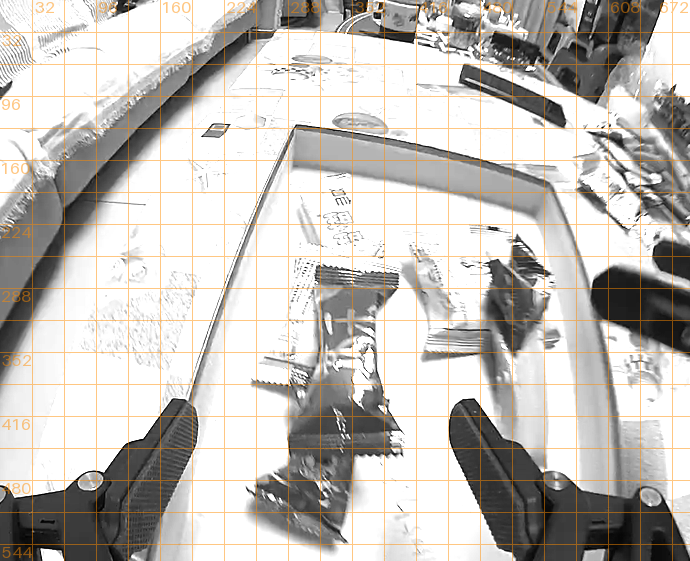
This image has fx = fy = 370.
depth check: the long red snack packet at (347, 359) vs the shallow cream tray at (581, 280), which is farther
the shallow cream tray

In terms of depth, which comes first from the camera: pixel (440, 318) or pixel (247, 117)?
pixel (440, 318)

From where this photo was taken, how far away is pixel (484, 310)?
18.7 cm

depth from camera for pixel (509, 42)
86.0 cm

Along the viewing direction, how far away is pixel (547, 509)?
6.2 cm

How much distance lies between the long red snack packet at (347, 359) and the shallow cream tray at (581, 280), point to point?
17.2 cm

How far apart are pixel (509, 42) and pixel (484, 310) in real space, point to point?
107.5 cm

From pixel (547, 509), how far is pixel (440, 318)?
13.3 cm

